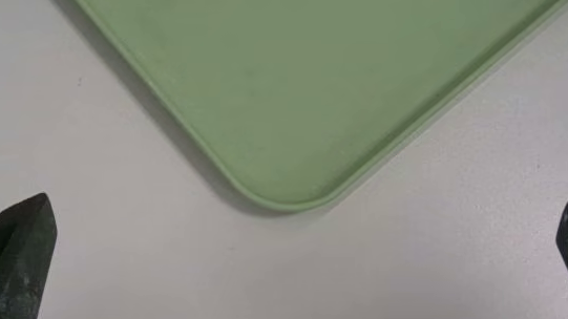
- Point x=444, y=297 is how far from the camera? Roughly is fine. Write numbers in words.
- Thirty-one centimetres.
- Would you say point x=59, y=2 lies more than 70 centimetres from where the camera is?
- No.
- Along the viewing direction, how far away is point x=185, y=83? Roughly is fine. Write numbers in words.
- Thirty-two centimetres.
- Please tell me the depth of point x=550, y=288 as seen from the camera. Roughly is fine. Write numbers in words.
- Thirty-one centimetres.
